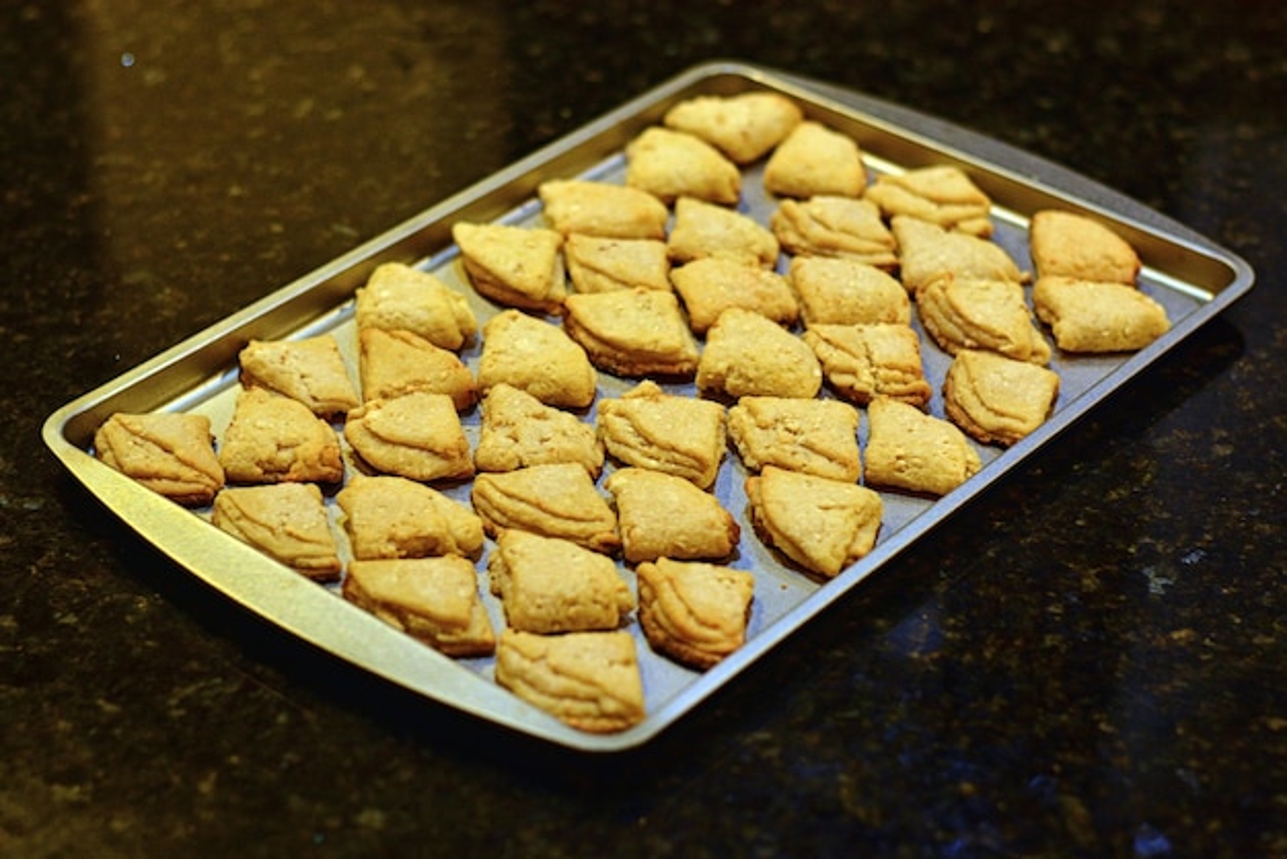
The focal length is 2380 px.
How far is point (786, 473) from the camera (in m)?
0.90
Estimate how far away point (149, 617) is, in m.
0.86
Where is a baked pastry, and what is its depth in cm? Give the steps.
Position in the image: (426, 601)
Endpoints: (348, 570), (494, 633)
Size in the image = √((494 − 348)² + (633 − 570)²) = 159 px
Real size ≈ 5.6 cm
Distance = focal length × real size ÷ size in the image = 2380 × 5.6 ÷ 159 = 83.8 cm
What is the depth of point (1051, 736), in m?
0.83
